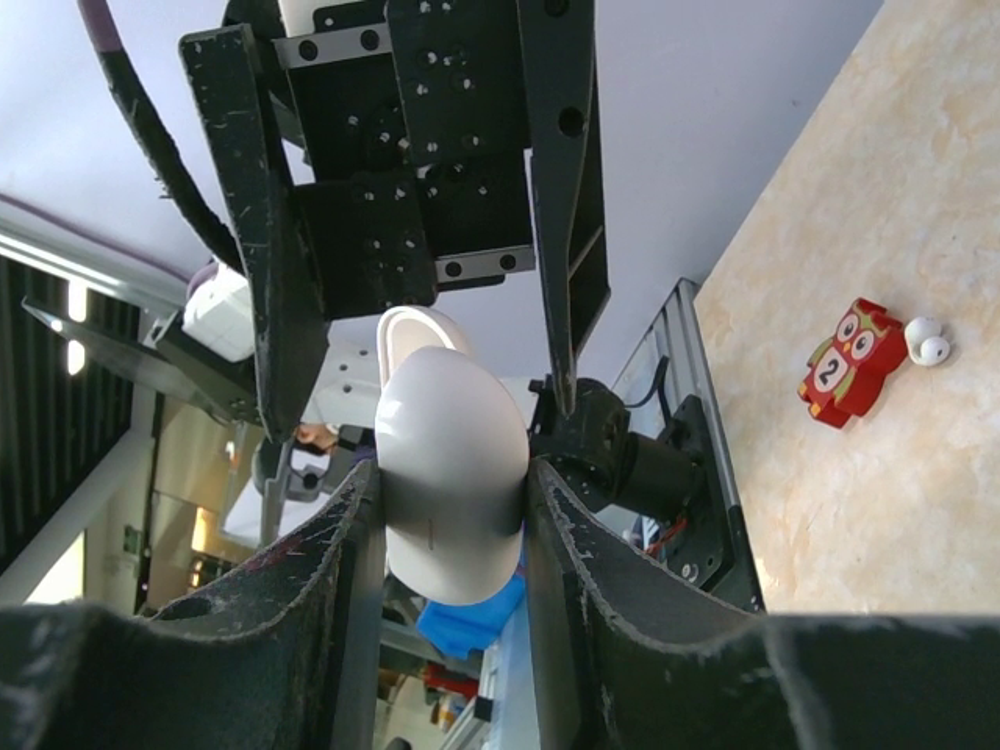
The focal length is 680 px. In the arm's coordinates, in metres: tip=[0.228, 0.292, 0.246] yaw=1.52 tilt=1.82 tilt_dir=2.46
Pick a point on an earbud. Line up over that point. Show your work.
Earbud: at (927, 344)
Spot straight below the gripper: right of the image
Gap right in the image ≈ 0.095 m (measured parallel to the ground, though from here the point appears left of the landing spot)
Gap up in the image ≈ 0.198 m
Image right, in the arm's axes = (cos(yaw), sin(yaw)) = (cos(1.52), sin(1.52)) = (0.051, 0.999)
Image up, in the arm's axes = (-sin(yaw), cos(yaw)) = (-0.999, 0.051)
Move = gap right × image right + gap up × image up = 0.095 × (0.051, 0.999) + 0.198 × (-0.999, 0.051) = (-0.193, 0.105) m
Goal = tip + move = (0.228, 0.292) + (-0.193, 0.105) = (0.035, 0.397) m
Length of the move = √((-0.193)² + 0.105²) = 0.220 m
Lined up to begin with (within 0.02 m)? 0.220 ≥ 0.02, so no
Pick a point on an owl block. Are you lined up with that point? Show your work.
Owl block: at (852, 360)
Spot straight below the gripper: right of the image
Gap right in the image ≈ 0.076 m (measured parallel to the ground, though from here the point appears left of the landing spot)
Gap up in the image ≈ 0.240 m
Image right, in the arm's axes = (cos(yaw), sin(yaw)) = (cos(1.52), sin(1.52)) = (0.051, 0.999)
Image up, in the arm's axes = (-sin(yaw), cos(yaw)) = (-0.999, 0.051)
Move = gap right × image right + gap up × image up = 0.076 × (0.051, 0.999) + 0.240 × (-0.999, 0.051) = (-0.236, 0.088) m
Goal = tip + move = (0.228, 0.292) + (-0.236, 0.088) = (-0.008, 0.380) m
Length of the move = √((-0.236)² + 0.088²) = 0.252 m
Lined up (within 0.02 m)? 0.252 ≥ 0.02, so no
